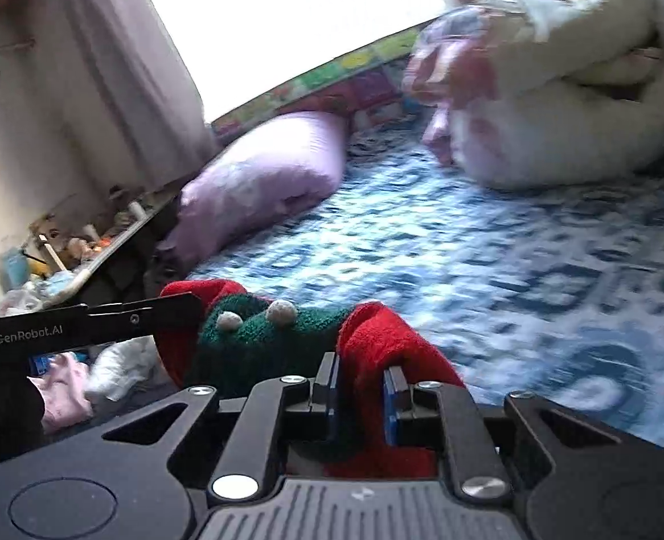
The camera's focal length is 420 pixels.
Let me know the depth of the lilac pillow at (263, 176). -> 132.4 centimeters
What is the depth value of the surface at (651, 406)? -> 31.7 centimeters
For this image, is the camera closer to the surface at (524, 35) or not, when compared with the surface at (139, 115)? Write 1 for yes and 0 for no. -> 1
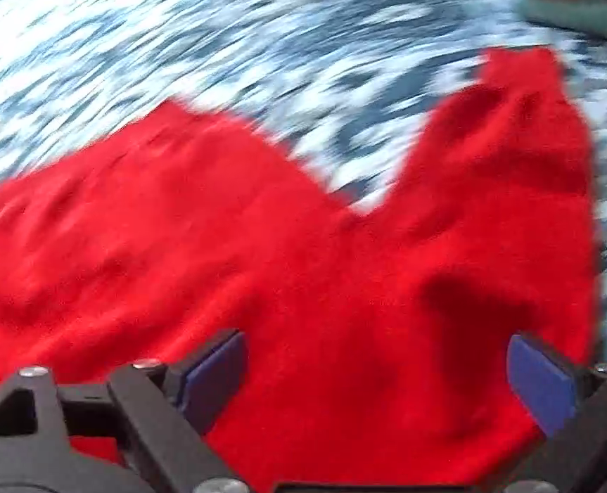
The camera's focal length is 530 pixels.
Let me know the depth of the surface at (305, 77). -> 39.7 centimeters
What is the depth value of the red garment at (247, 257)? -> 25.4 centimeters
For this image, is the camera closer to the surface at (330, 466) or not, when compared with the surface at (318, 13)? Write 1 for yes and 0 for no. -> 1
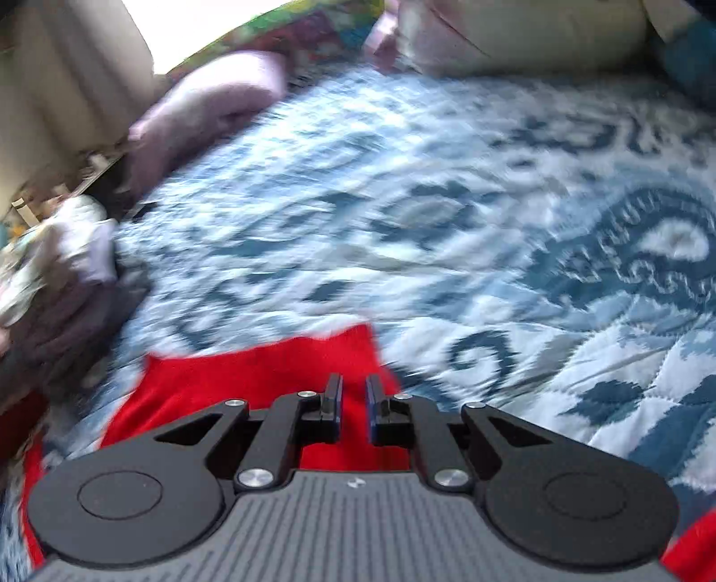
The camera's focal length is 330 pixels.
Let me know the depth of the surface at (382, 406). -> 9.6 centimeters
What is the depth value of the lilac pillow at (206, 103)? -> 83.7 centimeters
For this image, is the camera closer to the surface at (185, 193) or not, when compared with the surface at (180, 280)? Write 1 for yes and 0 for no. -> 0
